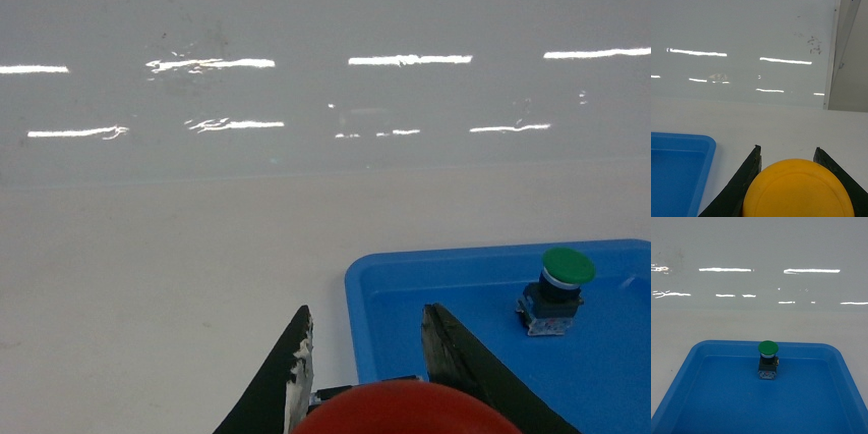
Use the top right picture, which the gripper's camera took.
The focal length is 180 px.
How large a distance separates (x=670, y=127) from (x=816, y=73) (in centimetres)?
46.9

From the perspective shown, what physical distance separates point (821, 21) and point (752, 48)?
0.250 m

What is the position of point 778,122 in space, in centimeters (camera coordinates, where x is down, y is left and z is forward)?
(4.1, -5.6, 52.7)

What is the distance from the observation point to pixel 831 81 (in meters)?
0.619

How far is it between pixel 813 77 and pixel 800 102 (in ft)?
0.316

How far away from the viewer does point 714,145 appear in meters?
0.378

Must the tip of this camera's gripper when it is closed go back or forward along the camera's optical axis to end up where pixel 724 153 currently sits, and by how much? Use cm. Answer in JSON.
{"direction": "forward", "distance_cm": 30.2}

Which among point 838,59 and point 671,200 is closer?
point 671,200

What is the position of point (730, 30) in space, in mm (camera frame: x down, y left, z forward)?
(-240, 89, 571)

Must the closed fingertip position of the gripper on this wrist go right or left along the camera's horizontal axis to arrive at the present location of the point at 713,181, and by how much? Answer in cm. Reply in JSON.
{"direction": "left", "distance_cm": 10.0}

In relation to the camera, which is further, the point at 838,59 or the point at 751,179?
the point at 838,59

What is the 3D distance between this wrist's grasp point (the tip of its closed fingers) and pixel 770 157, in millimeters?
318

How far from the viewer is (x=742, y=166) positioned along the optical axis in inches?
3.21

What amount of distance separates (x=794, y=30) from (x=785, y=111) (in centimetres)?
26.6

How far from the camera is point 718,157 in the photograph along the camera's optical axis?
39.0 cm

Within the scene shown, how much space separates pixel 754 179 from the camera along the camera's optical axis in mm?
70

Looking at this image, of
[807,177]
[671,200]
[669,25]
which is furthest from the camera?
[669,25]

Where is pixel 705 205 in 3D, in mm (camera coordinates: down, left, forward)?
(162, 90, 301)

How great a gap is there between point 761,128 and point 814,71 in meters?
0.281

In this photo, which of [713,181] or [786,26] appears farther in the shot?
[786,26]

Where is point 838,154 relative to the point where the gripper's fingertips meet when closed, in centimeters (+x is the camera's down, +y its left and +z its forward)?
(8.9, -18.0, 33.2)

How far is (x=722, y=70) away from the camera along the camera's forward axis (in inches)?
23.24

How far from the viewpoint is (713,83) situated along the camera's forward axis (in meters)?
0.597

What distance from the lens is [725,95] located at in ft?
1.985

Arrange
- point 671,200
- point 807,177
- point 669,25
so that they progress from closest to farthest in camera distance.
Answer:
point 807,177
point 671,200
point 669,25

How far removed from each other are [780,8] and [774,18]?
3.7cm

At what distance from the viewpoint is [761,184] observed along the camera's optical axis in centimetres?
6.5
